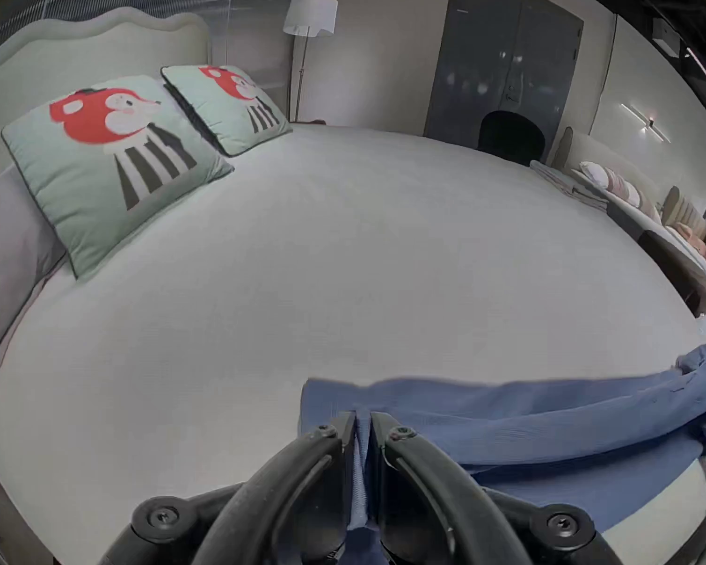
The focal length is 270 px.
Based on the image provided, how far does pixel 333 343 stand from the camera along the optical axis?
0.735 ft

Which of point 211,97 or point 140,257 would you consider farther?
point 211,97

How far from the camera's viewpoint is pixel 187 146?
0.418 metres

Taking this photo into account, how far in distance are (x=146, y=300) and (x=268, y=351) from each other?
0.174 meters

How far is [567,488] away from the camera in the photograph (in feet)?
0.348

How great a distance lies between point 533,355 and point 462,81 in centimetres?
283.2

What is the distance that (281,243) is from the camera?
33.3 centimetres

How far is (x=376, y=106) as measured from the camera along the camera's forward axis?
225.5 cm

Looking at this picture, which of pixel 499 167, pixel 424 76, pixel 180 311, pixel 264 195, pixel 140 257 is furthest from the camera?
pixel 424 76

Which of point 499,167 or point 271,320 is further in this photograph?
point 499,167

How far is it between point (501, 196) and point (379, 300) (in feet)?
1.705

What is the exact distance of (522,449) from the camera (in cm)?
12.2

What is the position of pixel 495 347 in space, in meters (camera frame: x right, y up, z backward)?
(0.138, -0.062, -0.227)

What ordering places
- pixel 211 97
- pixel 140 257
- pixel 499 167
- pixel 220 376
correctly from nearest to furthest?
pixel 220 376, pixel 140 257, pixel 211 97, pixel 499 167

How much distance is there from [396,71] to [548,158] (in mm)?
1898

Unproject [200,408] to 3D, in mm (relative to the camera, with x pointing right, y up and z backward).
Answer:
(-121, -95, -170)

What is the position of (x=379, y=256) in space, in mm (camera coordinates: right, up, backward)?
(32, 32, -323)

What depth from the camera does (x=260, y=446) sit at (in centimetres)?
15.6

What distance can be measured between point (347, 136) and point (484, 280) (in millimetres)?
839

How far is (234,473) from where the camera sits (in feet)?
0.454

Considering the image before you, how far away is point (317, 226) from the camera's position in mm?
372

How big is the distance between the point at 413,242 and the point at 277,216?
206 mm

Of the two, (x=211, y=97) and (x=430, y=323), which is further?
(x=211, y=97)
